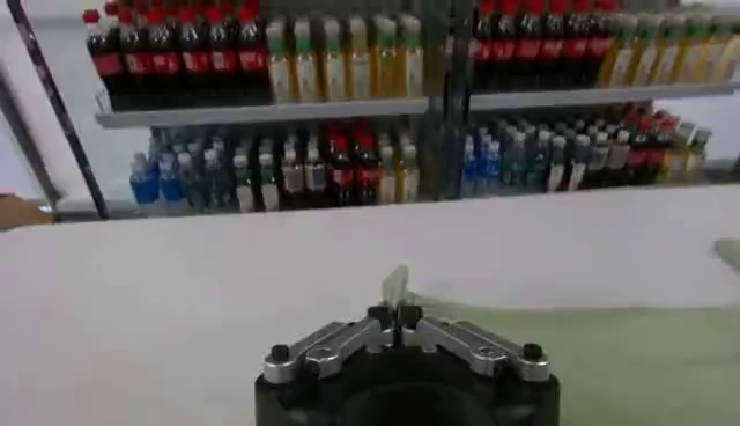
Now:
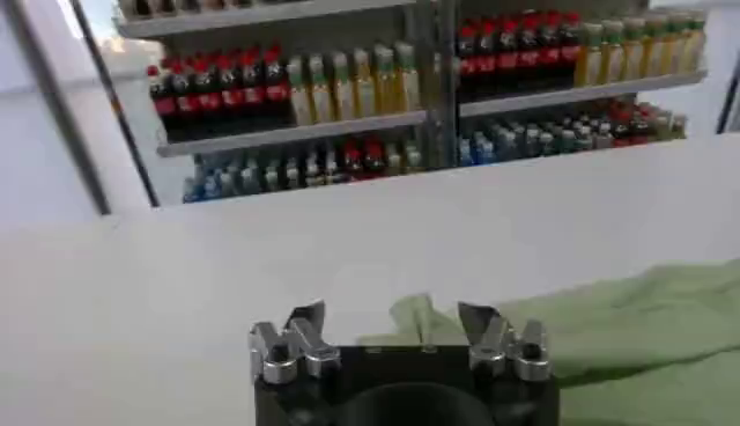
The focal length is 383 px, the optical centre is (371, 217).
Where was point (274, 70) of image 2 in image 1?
[250, 31]
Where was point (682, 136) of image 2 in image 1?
[701, 152]
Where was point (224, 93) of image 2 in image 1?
[186, 54]
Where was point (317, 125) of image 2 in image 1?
[299, 105]
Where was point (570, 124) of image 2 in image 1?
[585, 128]
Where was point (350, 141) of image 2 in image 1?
[337, 126]
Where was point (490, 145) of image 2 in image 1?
[497, 144]
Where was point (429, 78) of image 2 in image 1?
[436, 60]
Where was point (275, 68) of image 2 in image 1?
[251, 30]
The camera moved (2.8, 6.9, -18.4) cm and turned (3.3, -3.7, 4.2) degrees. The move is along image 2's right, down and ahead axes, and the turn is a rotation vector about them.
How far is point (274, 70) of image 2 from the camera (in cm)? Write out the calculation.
Same point in image 1: (250, 31)
Lens distortion: small
Corrected for the turn = (250, 31) rotated by (-3.3, 3.7, -4.2) degrees = (267, 69)
Shift in x = 267 - 274 = -7 px, too small to triangulate
Depth by eye ≈ 118.8 cm
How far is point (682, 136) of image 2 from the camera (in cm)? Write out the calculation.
Same point in image 1: (701, 152)
Lens distortion: small
Corrected for the turn = (701, 152) rotated by (-3.3, 3.7, -4.2) degrees = (738, 145)
Shift in x = 738 - 682 = 56 px
Pixels from centre = 738 - 371 = 367 px
Depth = (focal length × move right - pixels from centre × move ahead) / shift = (383 × 2.8 - 367 × (-18.4)) / 56 = (1072.4 - (-6752.8)) / 56 = 7825.2 / 56 = 139.7 cm
